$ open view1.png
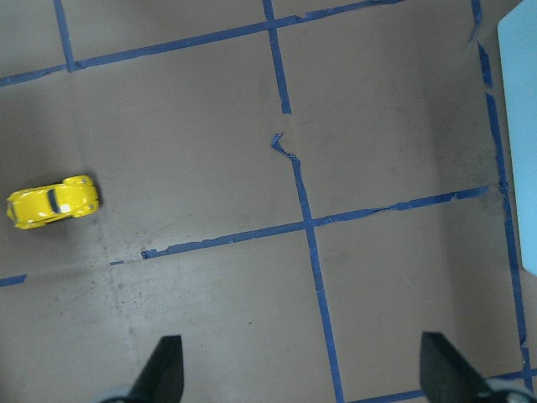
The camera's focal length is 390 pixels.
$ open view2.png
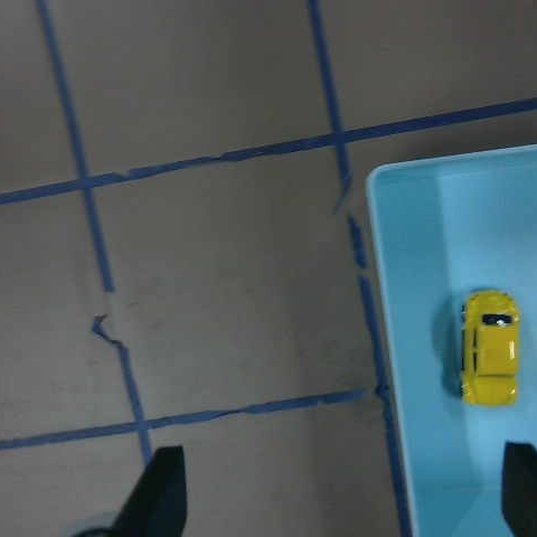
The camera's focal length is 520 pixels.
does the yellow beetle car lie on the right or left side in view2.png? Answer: right
